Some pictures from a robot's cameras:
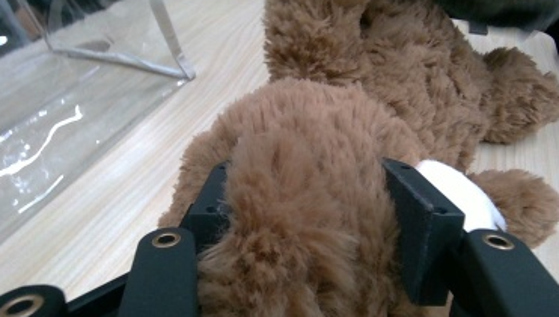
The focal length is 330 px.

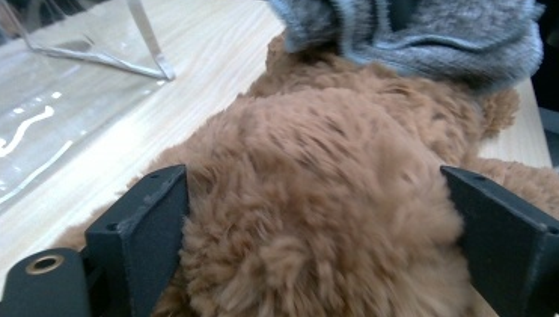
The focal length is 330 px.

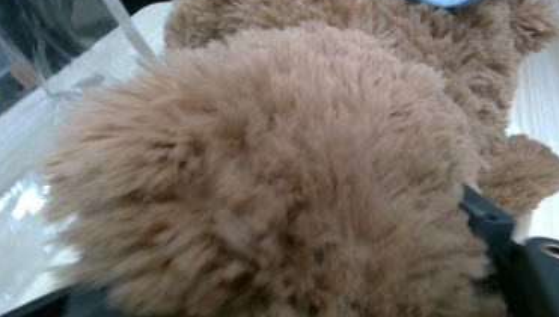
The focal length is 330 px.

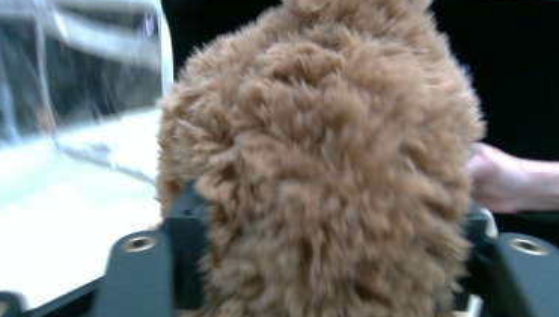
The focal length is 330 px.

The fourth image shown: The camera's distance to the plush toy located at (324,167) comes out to 7.1 cm.
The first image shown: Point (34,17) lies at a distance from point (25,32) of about 3.5 cm.
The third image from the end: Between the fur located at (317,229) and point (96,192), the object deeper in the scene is point (96,192).
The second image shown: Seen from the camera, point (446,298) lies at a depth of 7.8 cm.
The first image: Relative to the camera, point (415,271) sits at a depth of 7.6 cm.
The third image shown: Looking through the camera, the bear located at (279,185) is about 6.4 cm away.
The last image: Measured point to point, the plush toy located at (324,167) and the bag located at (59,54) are 41.5 cm apart.
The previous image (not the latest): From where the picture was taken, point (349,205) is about 6.6 cm away.
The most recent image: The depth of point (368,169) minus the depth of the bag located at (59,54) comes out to -30.1 cm.
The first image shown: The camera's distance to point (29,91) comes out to 33.3 cm.
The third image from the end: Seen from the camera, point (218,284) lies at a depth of 8.0 cm.
